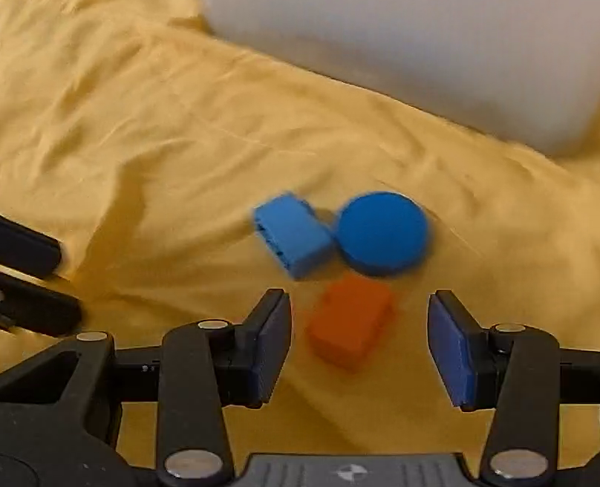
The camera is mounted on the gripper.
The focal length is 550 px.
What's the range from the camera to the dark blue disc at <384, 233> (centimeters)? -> 21.8 cm
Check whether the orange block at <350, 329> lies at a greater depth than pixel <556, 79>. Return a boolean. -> false
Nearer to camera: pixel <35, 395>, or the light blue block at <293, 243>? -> pixel <35, 395>
